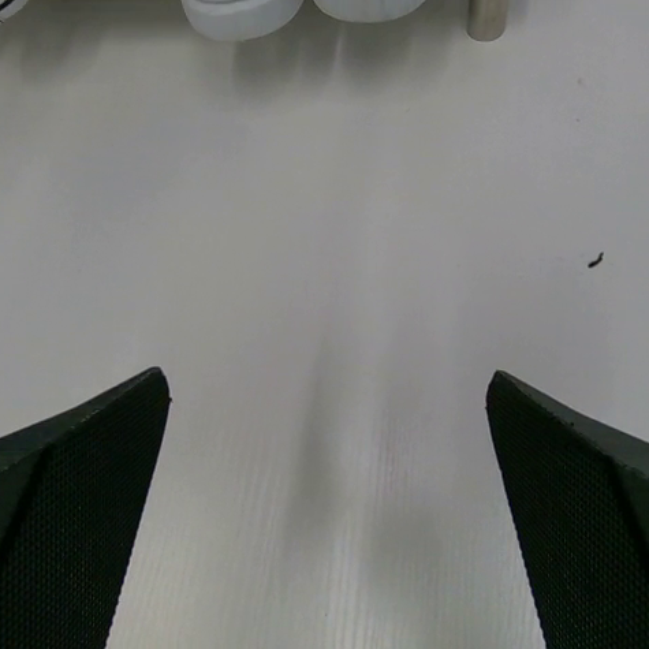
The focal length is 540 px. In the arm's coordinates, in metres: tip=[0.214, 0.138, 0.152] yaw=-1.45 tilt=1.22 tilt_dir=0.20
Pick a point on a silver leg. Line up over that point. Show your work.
Silver leg: at (482, 30)
Spot straight below the gripper: (382, 441)
Error right in the image ~ 0.070 m
Error up in the image ~ 0.252 m
Image right, in the arm's axes = (cos(yaw), sin(yaw)) = (cos(-1.45), sin(-1.45)) = (0.121, -0.993)
Image up, in the arm's axes = (-sin(yaw), cos(yaw)) = (0.993, 0.121)
Move = error right * image right + error up * image up = 0.070 * (0.121, -0.993) + 0.252 * (0.993, 0.121) = (0.259, -0.039) m
Target = tip + move = (0.214, 0.138) + (0.259, -0.039) = (0.473, 0.099) m
Length of the move = sqrt(0.259**2 + (-0.039)**2) = 0.262 m
Already lined up (within 0.02 m)? 0.262 >= 0.02, so no
